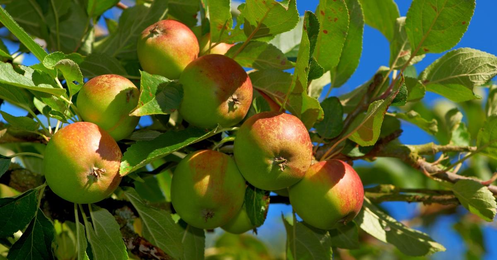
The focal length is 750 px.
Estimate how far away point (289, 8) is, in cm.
65.4
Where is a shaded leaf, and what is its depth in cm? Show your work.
Pixel: (160, 147)
Edges: (121, 163), (216, 129)
Apparent span = sqrt((216 - 121)**2 + (163 - 129)**2) = 101 px
True span ~ 8.4 cm
Depth = focal length * true span / apparent span = 750 * 8.4 / 101 = 62.4 cm
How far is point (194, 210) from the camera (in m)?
0.66
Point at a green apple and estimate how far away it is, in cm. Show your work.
Pixel: (82, 163)
Edges: (73, 123), (92, 202)
Apparent span = sqrt((92 - 73)**2 + (202 - 123)**2) = 81 px
True span ~ 6.6 cm
Depth = focal length * true span / apparent span = 750 * 6.6 / 81 = 61.1 cm
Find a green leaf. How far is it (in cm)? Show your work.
Pixel: (301, 75)
Edges: (307, 128), (308, 11)
Apparent span = sqrt((308 - 307)**2 + (128 - 11)**2) = 117 px
True span ~ 10.5 cm
Depth = focal length * true span / apparent span = 750 * 10.5 / 117 = 67.3 cm
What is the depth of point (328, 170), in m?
0.68
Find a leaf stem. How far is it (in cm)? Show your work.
Pixel: (25, 154)
Edges: (7, 156), (42, 155)
Apparent span = sqrt((42 - 7)**2 + (156 - 155)**2) = 35 px
True span ~ 3.2 cm
Depth = focal length * true span / apparent span = 750 * 3.2 / 35 = 68.6 cm
